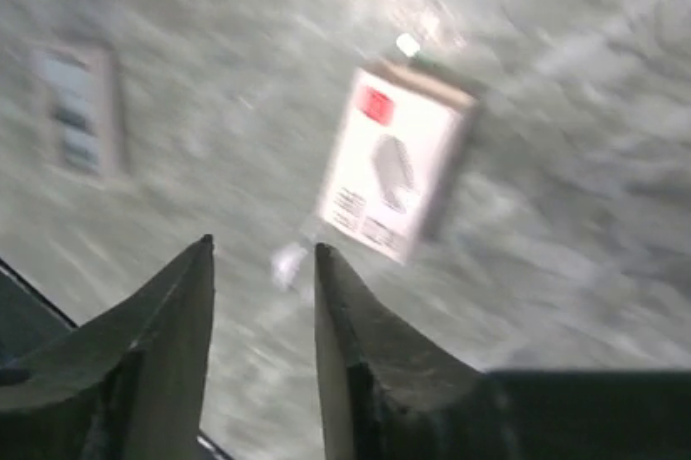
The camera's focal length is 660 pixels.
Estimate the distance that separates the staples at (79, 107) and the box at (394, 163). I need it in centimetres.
12.9 cm

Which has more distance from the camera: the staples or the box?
The staples

